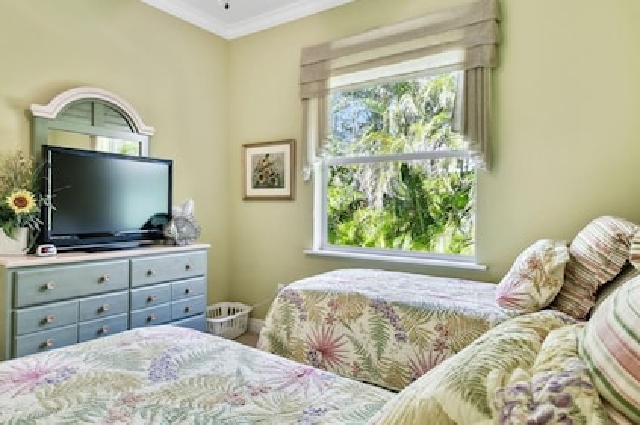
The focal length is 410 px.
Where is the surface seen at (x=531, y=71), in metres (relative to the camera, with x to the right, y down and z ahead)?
(1.36, -0.93, 2.90)

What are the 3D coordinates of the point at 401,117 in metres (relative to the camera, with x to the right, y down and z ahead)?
(0.63, -0.77, 3.40)

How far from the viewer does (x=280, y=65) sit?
3849 mm

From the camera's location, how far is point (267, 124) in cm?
395

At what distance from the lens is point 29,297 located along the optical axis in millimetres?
2105

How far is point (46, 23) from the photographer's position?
260 centimetres

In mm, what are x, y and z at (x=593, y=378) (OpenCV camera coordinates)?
(355, 219, 602)

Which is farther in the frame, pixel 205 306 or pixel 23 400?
pixel 205 306

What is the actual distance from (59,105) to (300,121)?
1973 mm

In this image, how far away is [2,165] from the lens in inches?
93.3

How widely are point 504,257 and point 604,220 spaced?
2.77 feet

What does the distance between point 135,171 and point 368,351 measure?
2095 millimetres

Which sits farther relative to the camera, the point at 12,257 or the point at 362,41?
the point at 362,41

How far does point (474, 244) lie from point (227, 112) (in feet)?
8.61

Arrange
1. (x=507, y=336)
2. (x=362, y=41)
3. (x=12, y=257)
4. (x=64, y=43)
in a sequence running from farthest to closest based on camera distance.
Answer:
(x=362, y=41) → (x=64, y=43) → (x=12, y=257) → (x=507, y=336)

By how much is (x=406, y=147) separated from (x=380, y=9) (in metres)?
1.13

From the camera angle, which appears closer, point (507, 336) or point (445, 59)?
point (507, 336)

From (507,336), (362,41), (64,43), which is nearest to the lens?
(507,336)

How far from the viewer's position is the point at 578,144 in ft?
9.16

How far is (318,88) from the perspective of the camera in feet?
11.8

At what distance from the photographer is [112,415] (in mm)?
1009

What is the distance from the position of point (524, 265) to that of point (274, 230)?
2.28 metres

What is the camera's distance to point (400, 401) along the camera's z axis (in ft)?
2.43
